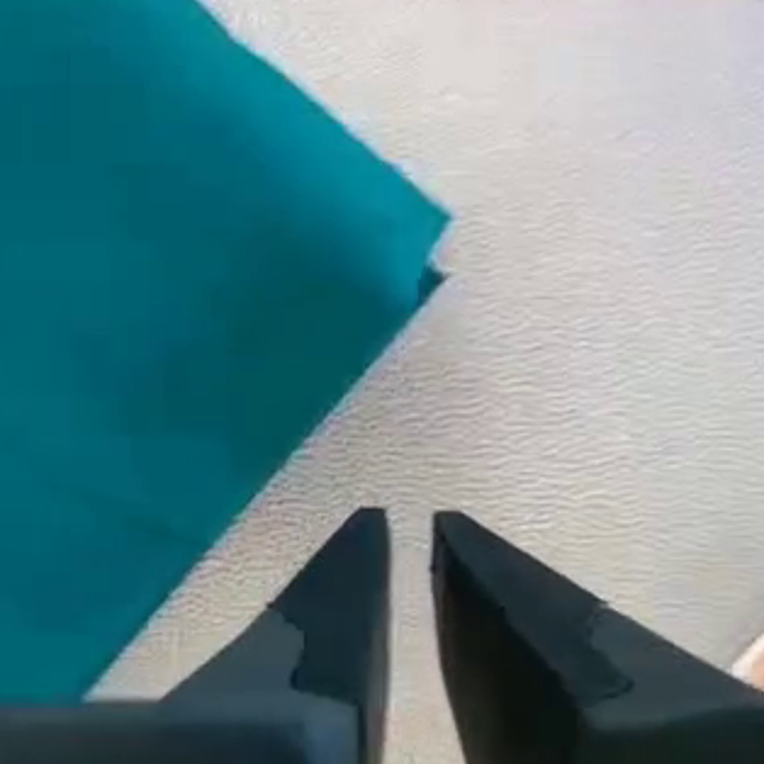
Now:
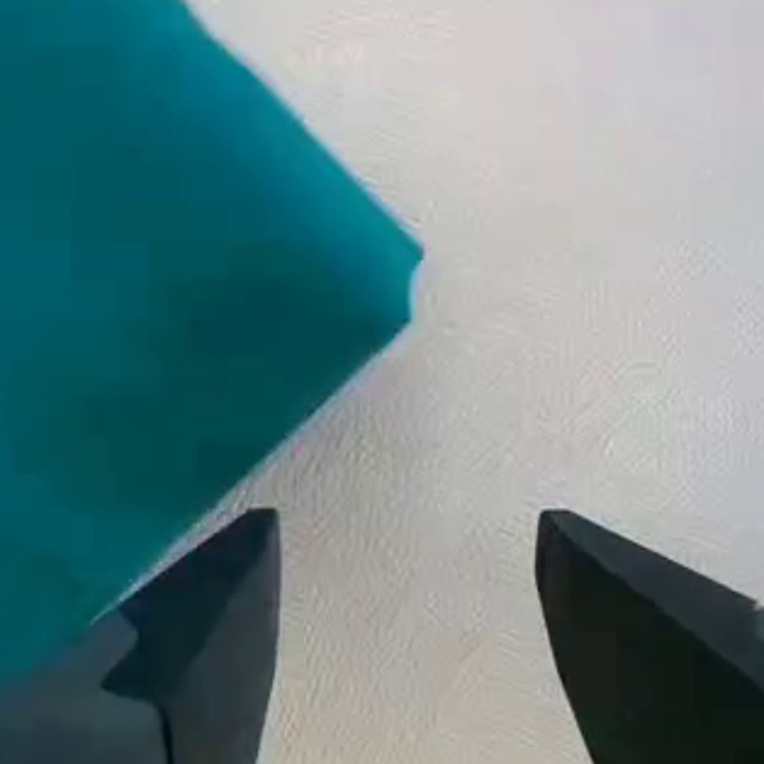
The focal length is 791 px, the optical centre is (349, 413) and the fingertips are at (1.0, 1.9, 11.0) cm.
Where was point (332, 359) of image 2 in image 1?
[363, 341]
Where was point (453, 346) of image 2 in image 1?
[482, 285]
